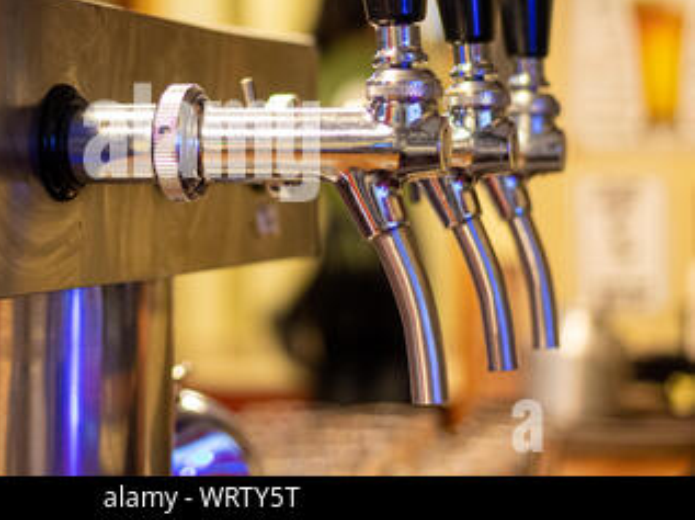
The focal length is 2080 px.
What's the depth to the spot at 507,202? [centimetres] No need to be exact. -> Looks like 90 cm.
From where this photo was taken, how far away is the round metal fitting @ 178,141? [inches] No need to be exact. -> Roughly 29 in.
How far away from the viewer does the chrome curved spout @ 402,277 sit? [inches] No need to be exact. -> Estimated at 30 in.
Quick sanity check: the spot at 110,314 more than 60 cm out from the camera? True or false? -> true
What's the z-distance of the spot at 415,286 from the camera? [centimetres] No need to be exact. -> Approximately 76 cm.
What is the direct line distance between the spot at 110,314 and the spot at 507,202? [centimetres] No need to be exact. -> The distance is about 18 cm.
